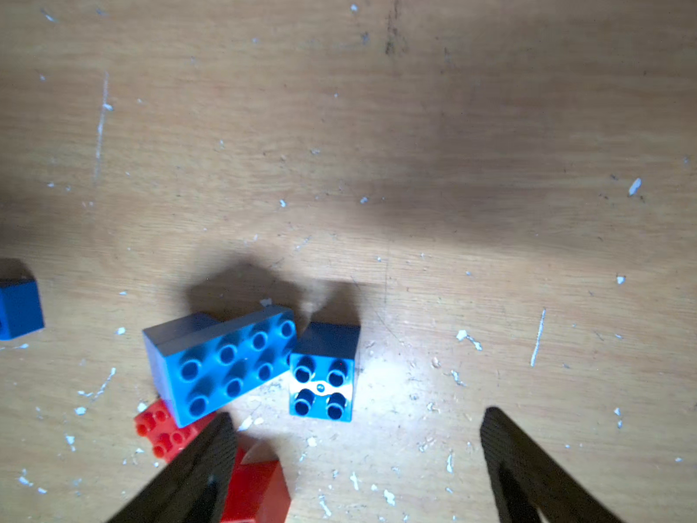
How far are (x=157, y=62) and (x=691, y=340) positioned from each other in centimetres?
32.2

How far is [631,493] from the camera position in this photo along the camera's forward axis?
0.17m

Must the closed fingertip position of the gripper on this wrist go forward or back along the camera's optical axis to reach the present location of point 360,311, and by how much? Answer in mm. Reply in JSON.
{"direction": "forward", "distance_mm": 77}

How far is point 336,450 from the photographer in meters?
0.19

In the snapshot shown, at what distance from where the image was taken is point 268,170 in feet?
0.54

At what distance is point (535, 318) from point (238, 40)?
214 millimetres

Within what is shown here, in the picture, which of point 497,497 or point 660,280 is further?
point 660,280

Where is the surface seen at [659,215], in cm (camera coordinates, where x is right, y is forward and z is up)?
(15.7, 14.6, 2.1)

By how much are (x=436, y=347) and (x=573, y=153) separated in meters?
0.12

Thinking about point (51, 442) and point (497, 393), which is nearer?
point (497, 393)

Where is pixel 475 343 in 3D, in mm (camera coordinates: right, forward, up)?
(73, 168, -44)

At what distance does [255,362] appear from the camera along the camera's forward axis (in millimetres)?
146

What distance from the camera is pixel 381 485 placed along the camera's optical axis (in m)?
0.19

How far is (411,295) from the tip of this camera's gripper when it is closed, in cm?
8.6

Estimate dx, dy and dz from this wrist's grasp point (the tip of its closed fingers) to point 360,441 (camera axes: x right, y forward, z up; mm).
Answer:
(6, 90, -56)

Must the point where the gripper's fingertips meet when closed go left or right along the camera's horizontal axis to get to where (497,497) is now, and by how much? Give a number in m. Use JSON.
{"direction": "right", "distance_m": 0.044}

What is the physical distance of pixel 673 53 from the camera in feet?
0.44

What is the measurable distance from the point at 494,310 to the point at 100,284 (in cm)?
24.3

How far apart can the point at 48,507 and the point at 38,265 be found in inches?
6.97

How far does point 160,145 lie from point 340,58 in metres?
0.11

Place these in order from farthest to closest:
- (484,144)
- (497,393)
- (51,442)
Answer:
(51,442) → (497,393) → (484,144)

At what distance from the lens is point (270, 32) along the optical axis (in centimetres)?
15.4

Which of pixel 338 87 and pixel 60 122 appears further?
pixel 60 122

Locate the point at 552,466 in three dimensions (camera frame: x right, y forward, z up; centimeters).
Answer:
(4.9, 7.0, -4.6)

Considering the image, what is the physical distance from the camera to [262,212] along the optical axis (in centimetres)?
17.0

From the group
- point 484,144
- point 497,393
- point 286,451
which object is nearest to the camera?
point 484,144

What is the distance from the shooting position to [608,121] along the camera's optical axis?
0.466ft
